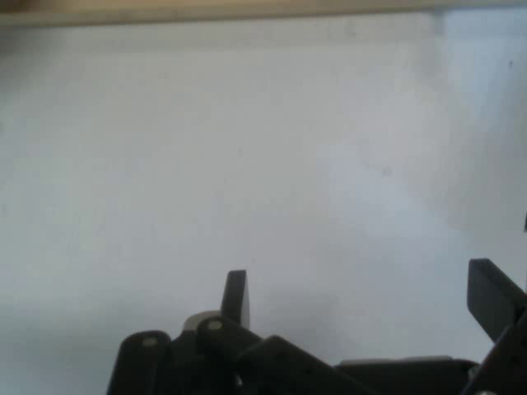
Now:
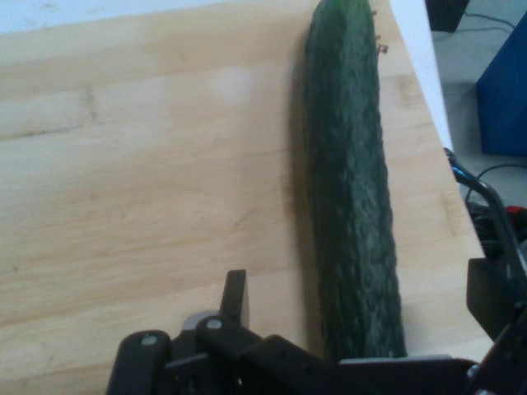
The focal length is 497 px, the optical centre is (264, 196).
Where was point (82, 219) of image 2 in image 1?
out of view
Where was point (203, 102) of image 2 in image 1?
out of view
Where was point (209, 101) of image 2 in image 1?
out of view
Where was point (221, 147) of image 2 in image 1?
out of view
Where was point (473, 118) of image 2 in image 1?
out of view
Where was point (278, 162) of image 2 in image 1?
out of view
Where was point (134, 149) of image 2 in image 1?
out of view
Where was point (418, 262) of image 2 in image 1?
out of view
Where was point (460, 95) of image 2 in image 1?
out of view
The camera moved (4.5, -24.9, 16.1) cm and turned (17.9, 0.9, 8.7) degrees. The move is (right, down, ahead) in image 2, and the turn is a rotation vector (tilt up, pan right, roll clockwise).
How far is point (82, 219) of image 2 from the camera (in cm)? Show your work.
In image 1: out of view, so can't triangulate
Depth ~ 24.4 cm
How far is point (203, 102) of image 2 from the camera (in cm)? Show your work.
In image 1: out of view, so can't triangulate
Depth ~ 27.1 cm
